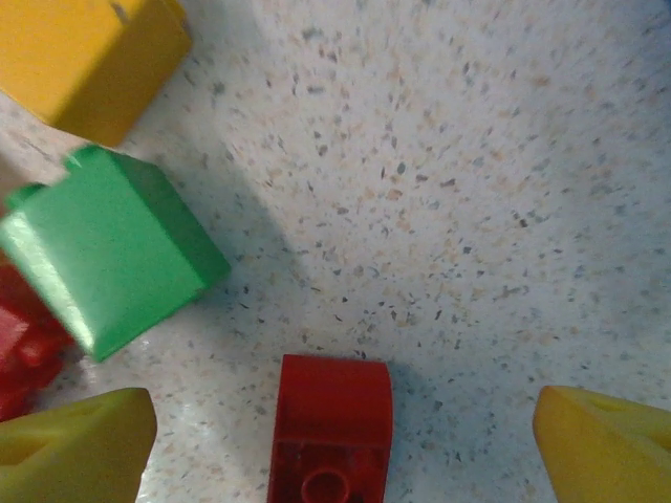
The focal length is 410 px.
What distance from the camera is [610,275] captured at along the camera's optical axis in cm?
13.5

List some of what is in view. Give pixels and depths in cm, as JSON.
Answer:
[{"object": "green brick", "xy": [106, 246], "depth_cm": 9.1}, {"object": "red brick", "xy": [333, 430], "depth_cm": 11.0}]

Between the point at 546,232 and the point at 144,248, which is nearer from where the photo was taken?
the point at 144,248

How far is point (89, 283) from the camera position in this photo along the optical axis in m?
0.091

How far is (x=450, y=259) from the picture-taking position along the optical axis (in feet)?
0.427

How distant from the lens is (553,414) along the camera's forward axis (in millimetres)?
86

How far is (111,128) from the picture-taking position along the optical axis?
11.0cm

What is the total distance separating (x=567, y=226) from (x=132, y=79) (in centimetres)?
13.5

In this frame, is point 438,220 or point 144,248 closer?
point 144,248

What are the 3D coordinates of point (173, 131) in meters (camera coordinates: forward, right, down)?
(0.120, -0.048, -0.036)

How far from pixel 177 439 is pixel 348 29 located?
0.447 ft

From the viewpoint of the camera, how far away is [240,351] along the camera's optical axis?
0.128m

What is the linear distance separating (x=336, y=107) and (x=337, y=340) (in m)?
0.071

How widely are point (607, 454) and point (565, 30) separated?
0.397 feet

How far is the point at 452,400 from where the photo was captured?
135mm

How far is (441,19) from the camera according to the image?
0.123 metres

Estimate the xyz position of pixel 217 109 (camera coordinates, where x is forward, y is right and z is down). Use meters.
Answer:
(0.120, -0.035, -0.043)
